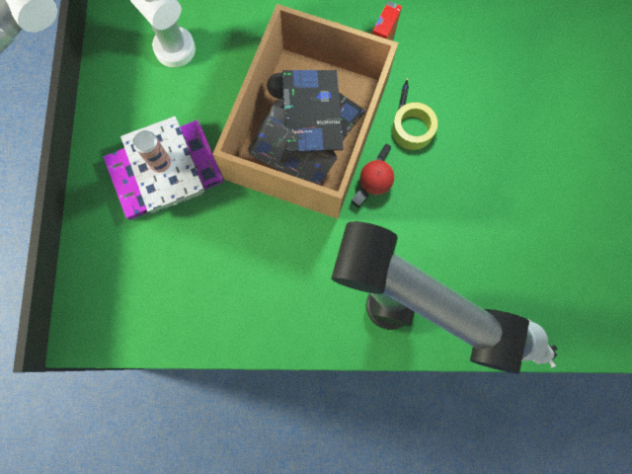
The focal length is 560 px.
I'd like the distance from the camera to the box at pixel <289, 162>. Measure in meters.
1.30 metres
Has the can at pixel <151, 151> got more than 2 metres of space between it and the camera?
no
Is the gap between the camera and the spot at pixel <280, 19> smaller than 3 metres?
yes
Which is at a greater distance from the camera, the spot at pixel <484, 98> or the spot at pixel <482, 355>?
the spot at pixel <484, 98>
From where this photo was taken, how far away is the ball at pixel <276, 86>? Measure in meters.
1.31 metres
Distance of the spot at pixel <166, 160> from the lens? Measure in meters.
1.30 metres
